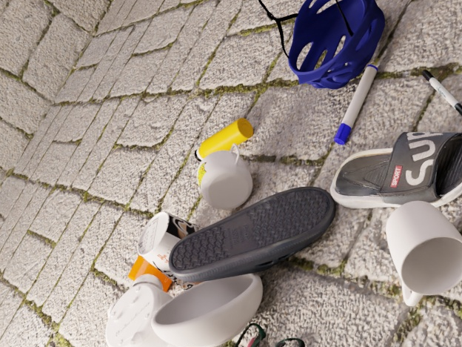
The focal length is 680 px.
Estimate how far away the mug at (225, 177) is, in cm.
121.0
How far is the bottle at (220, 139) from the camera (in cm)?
136.4
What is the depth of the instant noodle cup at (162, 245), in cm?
118.2
